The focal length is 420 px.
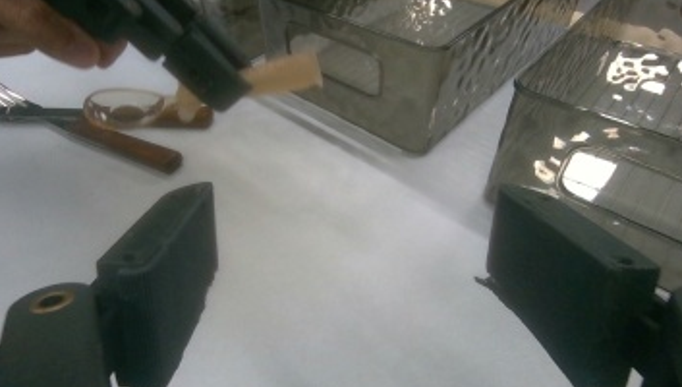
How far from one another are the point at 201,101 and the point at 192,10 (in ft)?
0.158

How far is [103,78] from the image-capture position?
1.144 ft

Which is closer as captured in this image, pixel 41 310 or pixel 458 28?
pixel 41 310

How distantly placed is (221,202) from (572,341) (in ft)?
0.677

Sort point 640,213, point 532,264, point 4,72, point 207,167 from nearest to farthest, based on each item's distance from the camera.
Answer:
point 532,264, point 640,213, point 207,167, point 4,72

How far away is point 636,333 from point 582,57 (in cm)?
27.1

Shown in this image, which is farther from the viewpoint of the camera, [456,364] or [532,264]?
[456,364]

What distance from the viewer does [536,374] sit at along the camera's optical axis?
0.599ft

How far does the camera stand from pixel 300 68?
8.47 inches

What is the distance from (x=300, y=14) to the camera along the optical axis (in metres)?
0.269

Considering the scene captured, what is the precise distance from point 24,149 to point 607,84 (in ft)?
1.446

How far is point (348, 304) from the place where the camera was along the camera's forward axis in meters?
0.204

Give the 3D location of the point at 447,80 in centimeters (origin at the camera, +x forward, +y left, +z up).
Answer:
(24.6, -6.1, 6.6)

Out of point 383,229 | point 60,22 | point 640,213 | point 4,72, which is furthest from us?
point 4,72

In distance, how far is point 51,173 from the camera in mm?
266

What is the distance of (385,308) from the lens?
0.203 metres

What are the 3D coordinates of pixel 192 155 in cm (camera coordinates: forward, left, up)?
(27.9, 10.1, 2.6)

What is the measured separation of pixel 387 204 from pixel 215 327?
11.6 cm

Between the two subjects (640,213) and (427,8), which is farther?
(427,8)

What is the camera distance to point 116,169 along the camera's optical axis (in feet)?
0.884

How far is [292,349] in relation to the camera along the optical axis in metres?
0.188

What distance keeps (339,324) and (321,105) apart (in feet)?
0.557

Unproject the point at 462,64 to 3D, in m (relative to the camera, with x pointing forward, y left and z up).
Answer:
(0.253, -0.072, 0.077)
